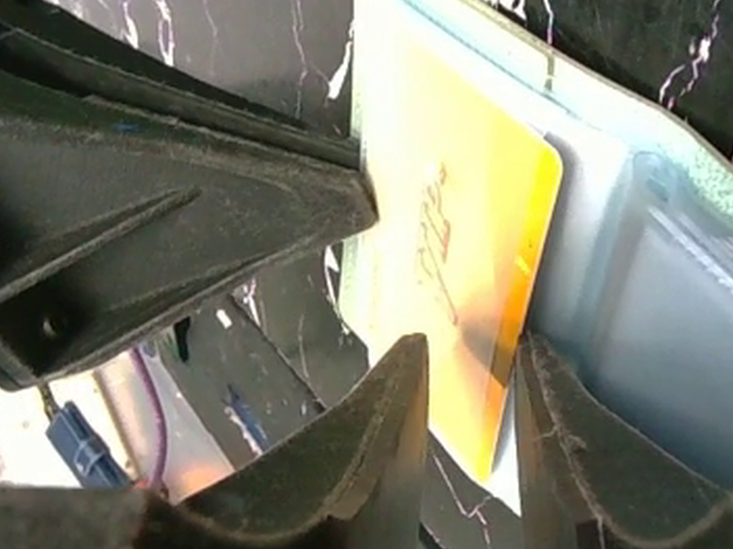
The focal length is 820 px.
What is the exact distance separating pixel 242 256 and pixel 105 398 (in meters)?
0.629

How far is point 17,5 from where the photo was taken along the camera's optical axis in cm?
17.8

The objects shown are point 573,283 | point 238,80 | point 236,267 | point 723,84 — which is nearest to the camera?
point 723,84

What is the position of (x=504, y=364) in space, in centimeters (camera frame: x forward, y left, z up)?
(15.2, -2.6, -1.7)

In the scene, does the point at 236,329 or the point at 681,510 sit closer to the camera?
the point at 681,510

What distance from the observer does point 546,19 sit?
4.83 inches

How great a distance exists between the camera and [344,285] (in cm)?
20.1

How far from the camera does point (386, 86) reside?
0.156 m

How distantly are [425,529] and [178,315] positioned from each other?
116 mm

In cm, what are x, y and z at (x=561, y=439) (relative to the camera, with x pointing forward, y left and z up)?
(9.3, -2.3, -1.9)

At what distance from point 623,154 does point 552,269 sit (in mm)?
28

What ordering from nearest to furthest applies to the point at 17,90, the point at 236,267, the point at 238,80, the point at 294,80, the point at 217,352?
the point at 17,90
the point at 236,267
the point at 294,80
the point at 238,80
the point at 217,352

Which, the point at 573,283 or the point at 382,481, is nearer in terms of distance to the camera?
the point at 382,481

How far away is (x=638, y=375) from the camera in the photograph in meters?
0.126

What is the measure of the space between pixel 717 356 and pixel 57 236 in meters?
0.126

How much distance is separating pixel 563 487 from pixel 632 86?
61 mm

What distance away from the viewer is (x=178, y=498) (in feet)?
1.970

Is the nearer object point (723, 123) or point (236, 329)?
point (723, 123)

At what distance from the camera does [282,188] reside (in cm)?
16.3

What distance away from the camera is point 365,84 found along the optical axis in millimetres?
163

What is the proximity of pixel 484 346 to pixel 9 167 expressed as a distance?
0.310ft

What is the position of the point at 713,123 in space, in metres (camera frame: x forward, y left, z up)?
(0.103, -0.046, 0.020)

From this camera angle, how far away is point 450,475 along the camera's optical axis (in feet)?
0.695
